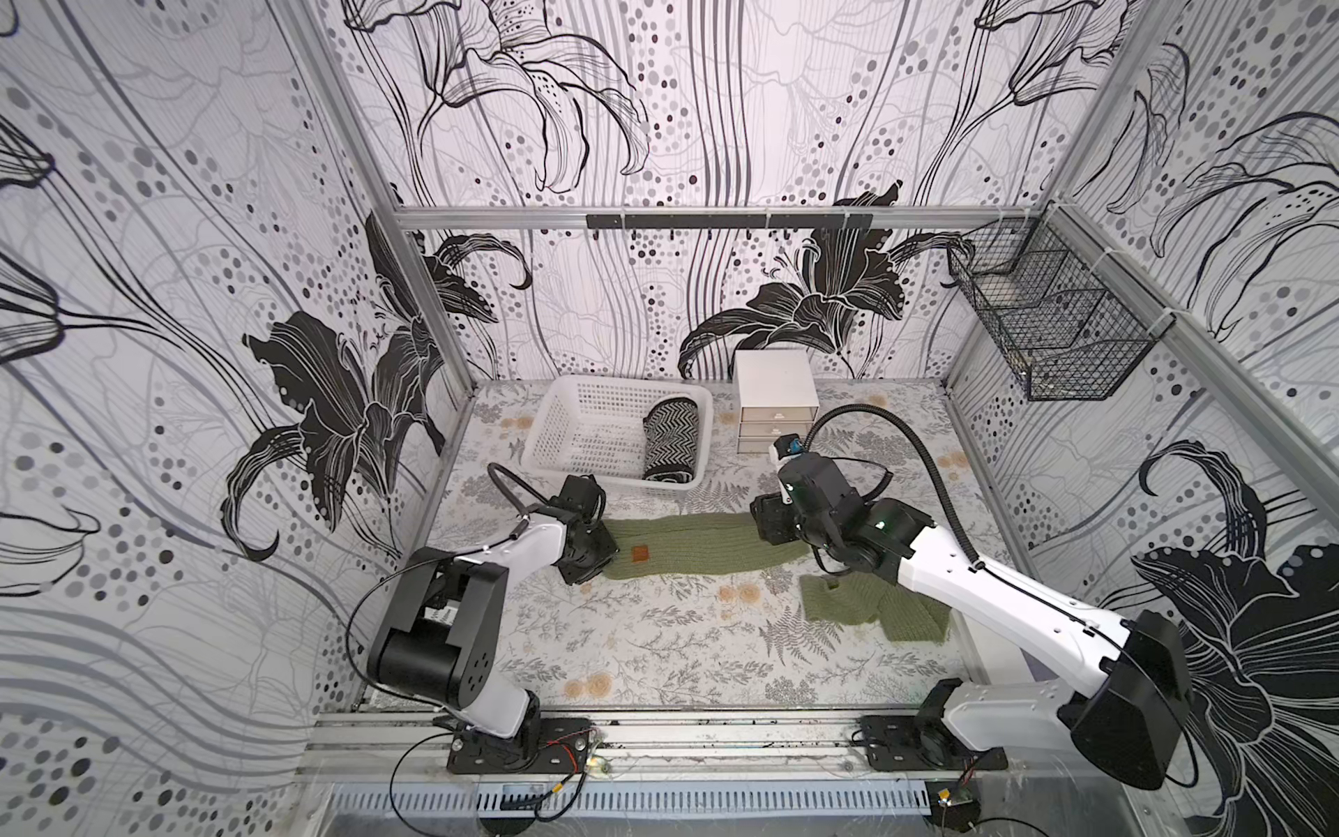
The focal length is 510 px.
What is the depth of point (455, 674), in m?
0.45
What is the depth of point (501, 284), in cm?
106.5
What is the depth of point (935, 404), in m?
1.20
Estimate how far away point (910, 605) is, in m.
0.86
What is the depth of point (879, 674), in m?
0.82
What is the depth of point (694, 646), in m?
0.85
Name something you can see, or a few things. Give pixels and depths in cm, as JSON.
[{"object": "black white patterned knit scarf", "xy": [671, 423], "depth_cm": 102.9}, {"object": "white plastic perforated basket", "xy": [581, 430], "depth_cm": 113.3}]
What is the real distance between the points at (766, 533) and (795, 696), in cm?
29.3
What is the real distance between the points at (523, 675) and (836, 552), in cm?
55.9
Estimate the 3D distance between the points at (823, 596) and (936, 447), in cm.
47.1
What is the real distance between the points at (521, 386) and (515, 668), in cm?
64.7
